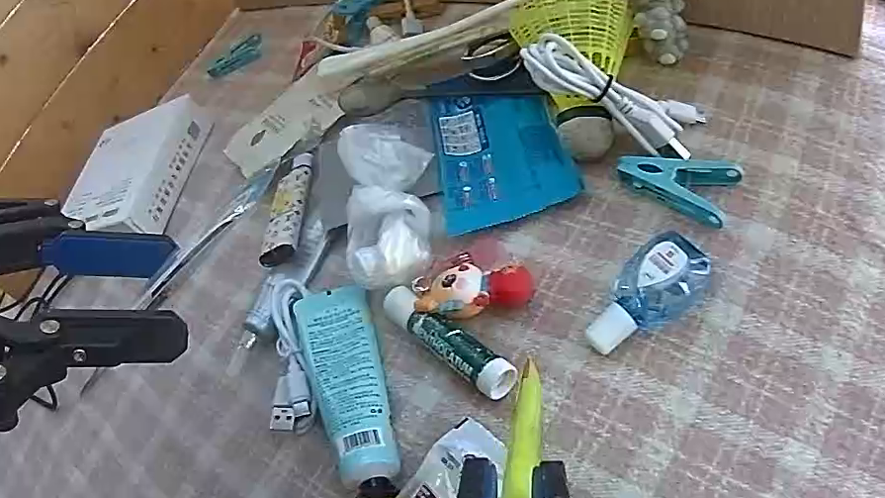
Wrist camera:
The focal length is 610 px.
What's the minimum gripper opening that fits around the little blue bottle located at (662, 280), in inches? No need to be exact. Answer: 1 in
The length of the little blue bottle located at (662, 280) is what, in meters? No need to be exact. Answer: 0.06 m
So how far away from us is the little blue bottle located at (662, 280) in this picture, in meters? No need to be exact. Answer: 0.22 m
